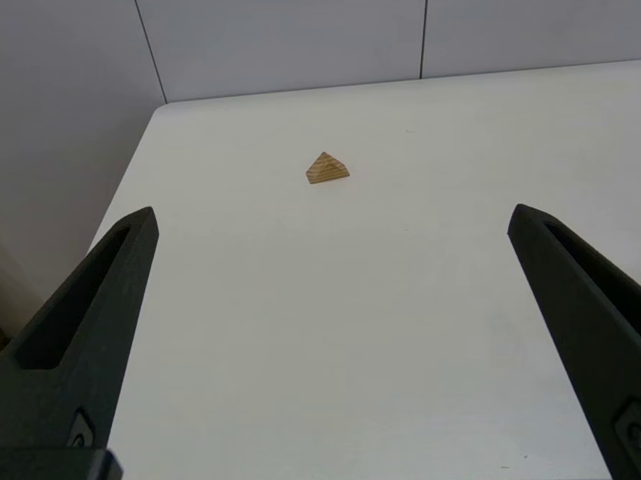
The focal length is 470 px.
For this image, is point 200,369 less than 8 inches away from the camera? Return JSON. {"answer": false}
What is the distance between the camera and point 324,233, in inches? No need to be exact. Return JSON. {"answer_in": 19}
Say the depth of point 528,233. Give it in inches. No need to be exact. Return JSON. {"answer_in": 5}
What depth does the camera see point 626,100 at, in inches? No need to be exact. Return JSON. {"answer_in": 25}
